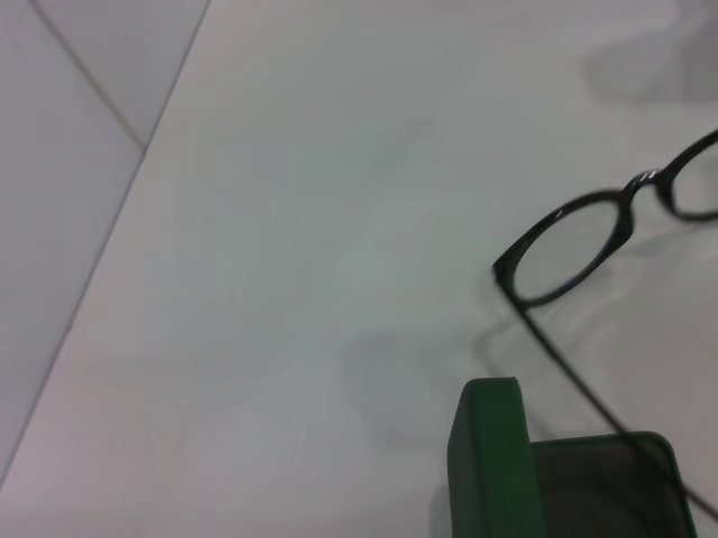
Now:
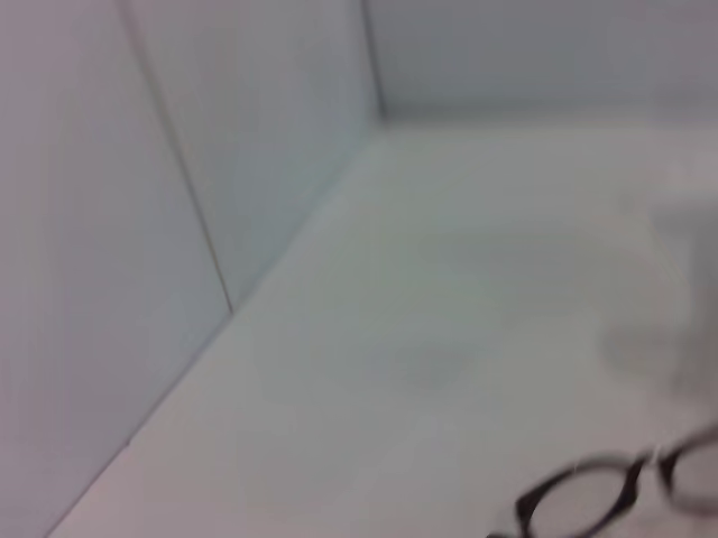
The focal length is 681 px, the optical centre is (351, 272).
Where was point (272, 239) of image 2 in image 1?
[160, 52]
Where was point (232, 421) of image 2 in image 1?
[178, 276]
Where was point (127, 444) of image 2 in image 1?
[71, 331]
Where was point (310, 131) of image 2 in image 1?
out of view
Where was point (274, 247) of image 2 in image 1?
[167, 61]
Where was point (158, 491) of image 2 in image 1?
[120, 372]
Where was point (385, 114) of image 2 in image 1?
out of view
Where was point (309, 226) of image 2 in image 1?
[203, 25]
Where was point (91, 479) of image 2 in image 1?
[42, 380]
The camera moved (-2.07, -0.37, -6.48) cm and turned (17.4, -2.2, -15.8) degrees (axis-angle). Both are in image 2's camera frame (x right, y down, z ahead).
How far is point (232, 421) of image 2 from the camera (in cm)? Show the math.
Same point in image 1: (178, 276)
Lens distortion: small
Corrected for the turn = (178, 276) rotated by (-17.4, 2.2, 15.8) degrees = (176, 440)
Parallax in x = 176 - 232 = -56 px
Pixels from centre = 176 - 351 = -175 px
Depth = (focal length · move right - pixels from centre · move ahead) / parallax = (681 · (-2.07) - (-175) · (-6.48)) / (-56) = (-1409.67 - 1134) / (-56) = -2543.67 / (-56) = 45.4 cm
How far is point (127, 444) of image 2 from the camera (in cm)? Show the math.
Same point in image 1: (71, 331)
Lens distortion: small
Corrected for the turn = (71, 331) rotated by (-17.4, 2.2, 15.8) degrees = (51, 465)
Parallax in x = 51 - 127 = -76 px
Pixels from centre = 51 - 351 = -300 px
Depth = (focal length · move right - pixels from centre · move ahead) / parallax = (681 · (-2.07) - (-300) · (-6.48)) / (-76) = (-1409.67 - 1944) / (-76) = -3353.67 / (-76) = 44.1 cm
